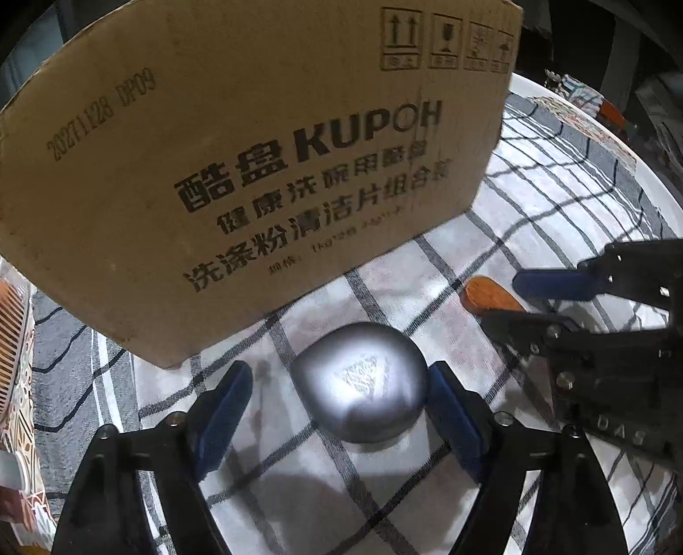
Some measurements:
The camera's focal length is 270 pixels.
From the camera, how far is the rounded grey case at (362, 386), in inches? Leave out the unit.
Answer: 3.8
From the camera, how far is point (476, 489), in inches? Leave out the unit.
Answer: 3.4
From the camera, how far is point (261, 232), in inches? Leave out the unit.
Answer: 3.7
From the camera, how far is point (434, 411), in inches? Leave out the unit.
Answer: 3.7
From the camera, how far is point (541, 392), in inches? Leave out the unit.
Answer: 4.2
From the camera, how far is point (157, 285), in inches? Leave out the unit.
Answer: 3.3
